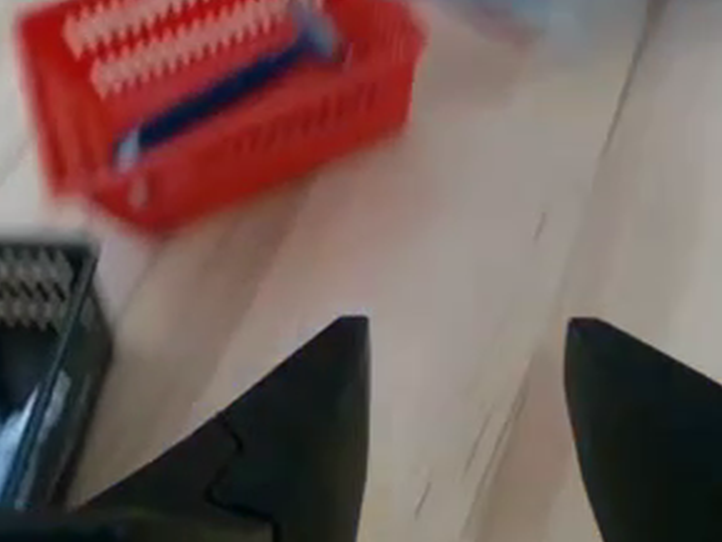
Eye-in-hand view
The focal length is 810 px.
As for the spot at pixel (123, 56) and the spot at pixel (578, 495), the farther away is the spot at pixel (123, 56).
Looking through the camera, the spot at pixel (470, 378) is about 29.0cm away.
The spot at pixel (81, 43) is at a depth of 36.4cm.
Between the spot at pixel (81, 43) and the dark blue razor at (218, 88), the distance is 6.5cm.
Straight-line distance, the spot at pixel (123, 56) to the spot at pixel (470, 378): 22.0cm.
The estimated distance from the spot at pixel (690, 3) to the spot at pixel (258, 468) is 35.6cm.
The dark blue razor at (218, 88) appears at a camera distance of 36.6cm.
